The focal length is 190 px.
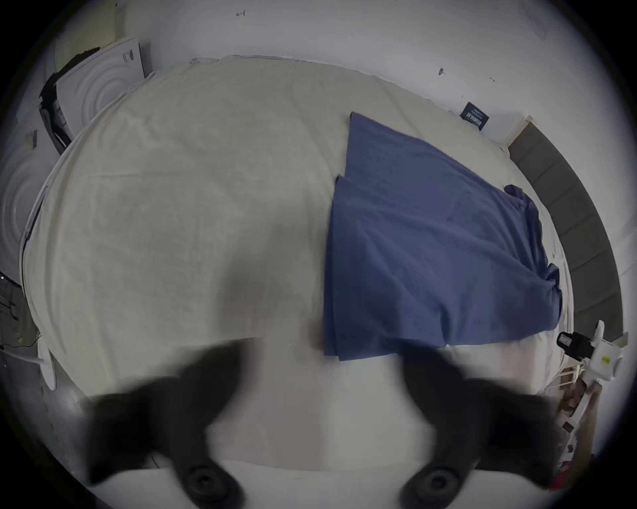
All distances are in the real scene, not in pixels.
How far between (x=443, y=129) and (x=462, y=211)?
351 millimetres

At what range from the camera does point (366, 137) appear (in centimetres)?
24.3

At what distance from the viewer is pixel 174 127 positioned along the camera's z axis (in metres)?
0.192

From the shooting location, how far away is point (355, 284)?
0.490 ft

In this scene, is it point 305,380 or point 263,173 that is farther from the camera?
point 263,173

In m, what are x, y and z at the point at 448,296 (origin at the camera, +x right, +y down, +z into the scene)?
(0.135, 0.043, 0.164)

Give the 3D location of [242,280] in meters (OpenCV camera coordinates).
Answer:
(-0.058, 0.019, 0.137)

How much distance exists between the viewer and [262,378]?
0.374 ft

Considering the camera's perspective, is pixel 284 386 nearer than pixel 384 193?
Yes

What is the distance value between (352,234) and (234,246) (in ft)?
0.333

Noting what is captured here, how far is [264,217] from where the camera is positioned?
159 millimetres

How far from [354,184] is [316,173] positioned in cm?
4.3

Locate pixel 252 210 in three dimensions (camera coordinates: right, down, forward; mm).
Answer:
(-59, -40, 160)

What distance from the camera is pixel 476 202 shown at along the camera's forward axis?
25.0 centimetres

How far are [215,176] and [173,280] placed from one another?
0.372ft

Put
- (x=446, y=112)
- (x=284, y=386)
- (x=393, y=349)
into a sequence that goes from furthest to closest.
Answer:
(x=446, y=112) > (x=393, y=349) > (x=284, y=386)

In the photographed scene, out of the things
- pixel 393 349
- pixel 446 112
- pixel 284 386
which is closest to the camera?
pixel 284 386

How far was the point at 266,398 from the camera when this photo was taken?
0.109 meters

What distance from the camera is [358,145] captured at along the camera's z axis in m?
0.227

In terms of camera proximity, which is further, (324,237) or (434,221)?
(434,221)

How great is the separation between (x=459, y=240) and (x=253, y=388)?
0.263 m

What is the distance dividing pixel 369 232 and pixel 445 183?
19.3 centimetres

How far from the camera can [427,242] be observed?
0.185 m
